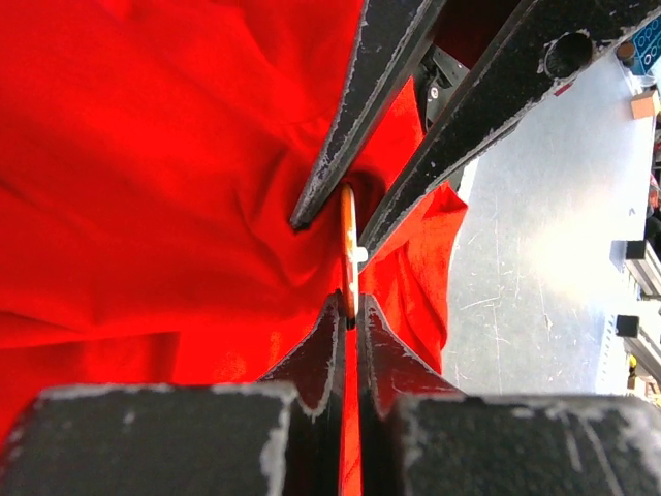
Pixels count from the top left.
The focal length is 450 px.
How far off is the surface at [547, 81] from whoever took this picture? The surface at [547, 81] sits about 89 millimeters away.
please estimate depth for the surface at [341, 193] 121 millimeters or so.
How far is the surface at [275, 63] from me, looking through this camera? I'd estimate 213 millimeters.
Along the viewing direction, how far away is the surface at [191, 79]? Roughly 184 millimeters from the viewpoint.
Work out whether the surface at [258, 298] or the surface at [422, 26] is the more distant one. Looks like the surface at [258, 298].
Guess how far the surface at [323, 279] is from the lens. The camera is 163 millimeters from the surface at [323, 279].
